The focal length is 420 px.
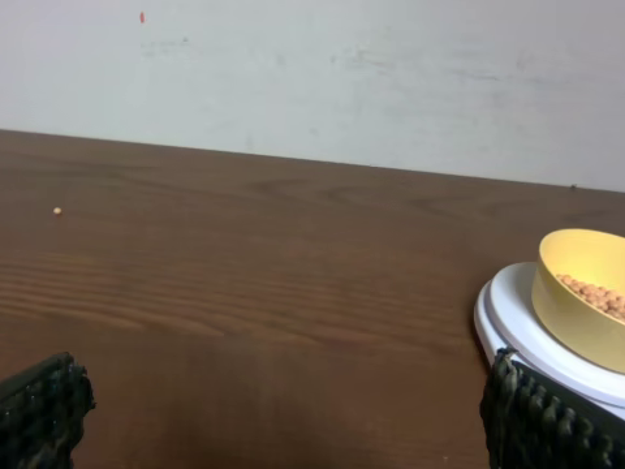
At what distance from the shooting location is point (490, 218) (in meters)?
0.532

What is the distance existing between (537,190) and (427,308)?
0.356m

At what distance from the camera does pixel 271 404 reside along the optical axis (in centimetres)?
27.0

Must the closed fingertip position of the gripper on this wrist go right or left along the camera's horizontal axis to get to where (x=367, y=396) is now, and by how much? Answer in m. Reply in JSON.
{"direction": "right", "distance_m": 0.043}

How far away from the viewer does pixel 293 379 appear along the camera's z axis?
0.948 feet

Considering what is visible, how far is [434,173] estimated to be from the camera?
62.4 cm

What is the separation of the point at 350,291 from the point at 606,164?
18.97 inches

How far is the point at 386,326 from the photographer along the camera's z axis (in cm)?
34.6

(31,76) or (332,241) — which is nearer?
(332,241)

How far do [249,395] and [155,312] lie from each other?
10.4 cm

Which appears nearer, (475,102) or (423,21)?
(423,21)

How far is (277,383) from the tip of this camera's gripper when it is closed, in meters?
0.201

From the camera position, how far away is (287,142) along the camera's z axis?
59.5 cm

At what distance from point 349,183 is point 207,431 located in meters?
0.382

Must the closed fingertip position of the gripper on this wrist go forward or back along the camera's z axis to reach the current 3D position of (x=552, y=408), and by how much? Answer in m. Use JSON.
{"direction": "back", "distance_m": 0.017}

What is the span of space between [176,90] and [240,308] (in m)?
0.352

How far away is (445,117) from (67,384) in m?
0.578

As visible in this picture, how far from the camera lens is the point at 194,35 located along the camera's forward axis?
51.9cm

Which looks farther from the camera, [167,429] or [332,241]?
[332,241]

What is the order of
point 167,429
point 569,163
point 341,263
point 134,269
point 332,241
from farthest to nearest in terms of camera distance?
1. point 569,163
2. point 332,241
3. point 341,263
4. point 134,269
5. point 167,429

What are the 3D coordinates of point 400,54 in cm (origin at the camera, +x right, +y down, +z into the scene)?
(11.0, -22.7, 53.7)

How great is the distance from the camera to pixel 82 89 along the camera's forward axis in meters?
0.548

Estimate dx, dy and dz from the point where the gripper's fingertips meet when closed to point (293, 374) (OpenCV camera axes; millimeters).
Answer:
(-7, 63, 197)

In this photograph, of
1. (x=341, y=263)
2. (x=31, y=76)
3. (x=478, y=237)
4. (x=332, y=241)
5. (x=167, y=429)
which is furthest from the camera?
(x=31, y=76)

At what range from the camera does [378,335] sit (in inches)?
13.22

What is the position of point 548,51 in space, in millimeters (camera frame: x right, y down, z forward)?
(294, -229, 540)

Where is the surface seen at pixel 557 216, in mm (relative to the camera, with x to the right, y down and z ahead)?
(316, -23, 559)
